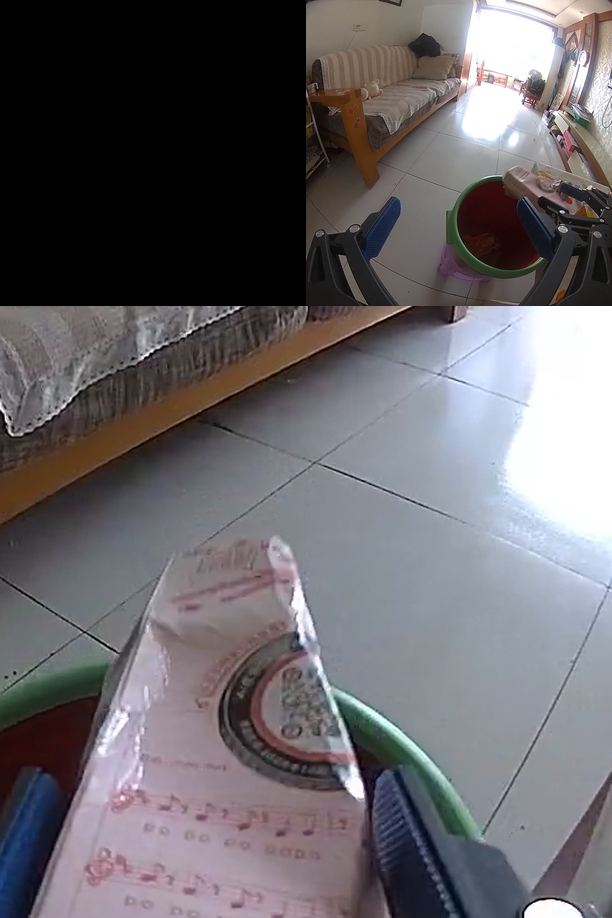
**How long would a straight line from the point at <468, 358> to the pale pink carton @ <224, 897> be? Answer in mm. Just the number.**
1901

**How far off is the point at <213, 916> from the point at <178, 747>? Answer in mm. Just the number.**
33

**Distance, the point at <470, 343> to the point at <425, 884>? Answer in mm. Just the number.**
2021

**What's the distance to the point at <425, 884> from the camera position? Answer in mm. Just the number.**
89

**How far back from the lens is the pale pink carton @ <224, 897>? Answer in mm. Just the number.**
96

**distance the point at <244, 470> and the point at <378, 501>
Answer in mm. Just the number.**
250

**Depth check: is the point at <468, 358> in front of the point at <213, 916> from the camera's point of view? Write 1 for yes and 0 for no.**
0

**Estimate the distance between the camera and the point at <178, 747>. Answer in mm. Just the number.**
117

